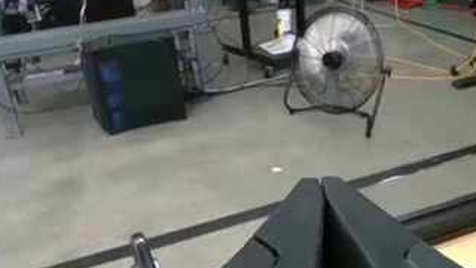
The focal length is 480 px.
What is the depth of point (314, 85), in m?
2.421
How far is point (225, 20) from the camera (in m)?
3.618
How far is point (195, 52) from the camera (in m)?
2.915
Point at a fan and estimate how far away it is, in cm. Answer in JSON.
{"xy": [338, 70], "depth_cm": 232.9}
